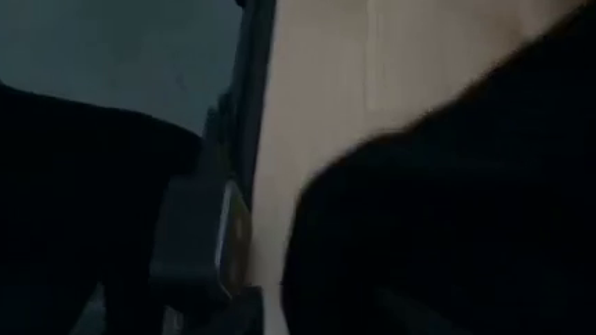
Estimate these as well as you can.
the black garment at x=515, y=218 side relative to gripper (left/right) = Right.
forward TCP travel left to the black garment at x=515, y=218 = 0.101 meters.
